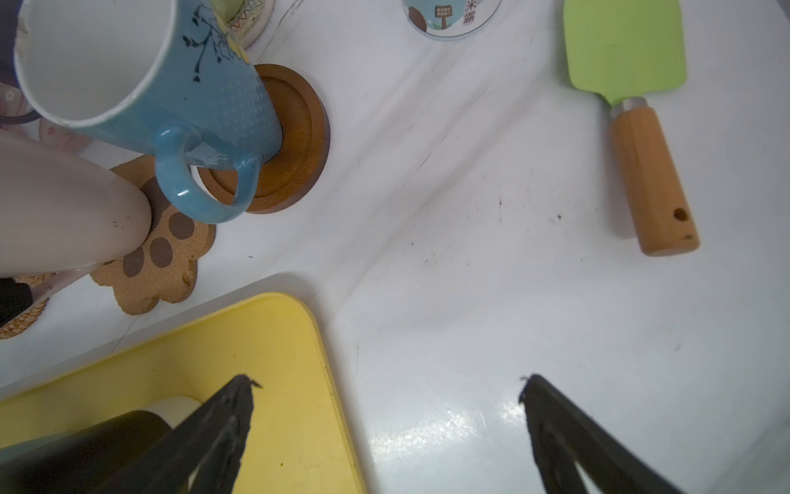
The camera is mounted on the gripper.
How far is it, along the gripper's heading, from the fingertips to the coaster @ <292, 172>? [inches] About 5.6 in, forward only.
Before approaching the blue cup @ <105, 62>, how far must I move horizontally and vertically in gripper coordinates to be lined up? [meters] To line the gripper up with the blue cup @ <105, 62> in its own frame, it should move 0.143 m to the left and 0.097 m up.
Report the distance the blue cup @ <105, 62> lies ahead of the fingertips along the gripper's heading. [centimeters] Something like 10.6 cm.
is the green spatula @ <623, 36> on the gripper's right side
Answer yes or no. Yes
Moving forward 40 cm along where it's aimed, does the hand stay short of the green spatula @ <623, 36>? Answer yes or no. No
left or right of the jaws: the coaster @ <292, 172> I'd say left.
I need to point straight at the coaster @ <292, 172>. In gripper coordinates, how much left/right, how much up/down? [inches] To center the coaster @ <292, 172> on the tool axis, the gripper moves 2.6 in to the left and 1.3 in up.
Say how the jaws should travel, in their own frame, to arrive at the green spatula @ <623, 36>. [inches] It's 6.3 in to the right, 4.5 in up and 6.0 in forward.
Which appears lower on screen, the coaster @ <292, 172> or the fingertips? In the image, the fingertips appear lower than the coaster @ <292, 172>.
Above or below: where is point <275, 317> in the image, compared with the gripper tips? In the image, point <275, 317> is above the gripper tips.
